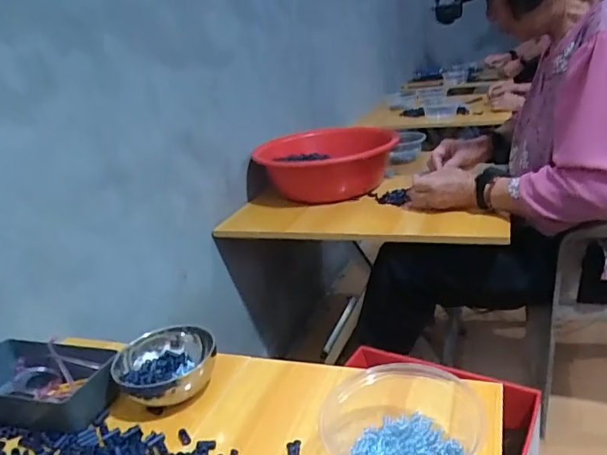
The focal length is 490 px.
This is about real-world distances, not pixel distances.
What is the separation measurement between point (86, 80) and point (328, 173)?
0.486 meters

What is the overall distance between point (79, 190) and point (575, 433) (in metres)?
1.065

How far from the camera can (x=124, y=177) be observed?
0.864m

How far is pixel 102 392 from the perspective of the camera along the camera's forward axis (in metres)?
0.554

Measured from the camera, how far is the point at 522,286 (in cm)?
91.3

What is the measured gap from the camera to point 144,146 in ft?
2.993

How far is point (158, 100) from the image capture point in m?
0.933

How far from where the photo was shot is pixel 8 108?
2.118 feet

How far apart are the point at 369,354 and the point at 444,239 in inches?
11.91

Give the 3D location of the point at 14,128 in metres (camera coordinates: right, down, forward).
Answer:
(-0.368, -0.127, 0.656)

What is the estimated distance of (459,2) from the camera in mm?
876

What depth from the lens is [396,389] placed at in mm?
513

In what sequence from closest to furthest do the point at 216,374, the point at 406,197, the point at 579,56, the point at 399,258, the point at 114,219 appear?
the point at 216,374, the point at 579,56, the point at 114,219, the point at 399,258, the point at 406,197

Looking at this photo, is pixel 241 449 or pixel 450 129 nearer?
pixel 241 449

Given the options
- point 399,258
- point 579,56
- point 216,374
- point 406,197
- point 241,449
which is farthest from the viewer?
point 406,197

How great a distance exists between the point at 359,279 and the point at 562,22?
958mm

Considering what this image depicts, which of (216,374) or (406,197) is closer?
(216,374)

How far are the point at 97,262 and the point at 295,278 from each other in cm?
95.8

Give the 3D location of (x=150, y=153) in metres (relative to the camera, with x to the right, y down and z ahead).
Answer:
(-0.281, -0.135, 0.928)

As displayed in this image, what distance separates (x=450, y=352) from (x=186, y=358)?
966 millimetres

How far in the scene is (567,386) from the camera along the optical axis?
120.1 centimetres

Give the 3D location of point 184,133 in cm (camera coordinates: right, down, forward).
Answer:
(-23.9, -19.1, 101.8)

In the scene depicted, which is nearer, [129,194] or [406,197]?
[129,194]
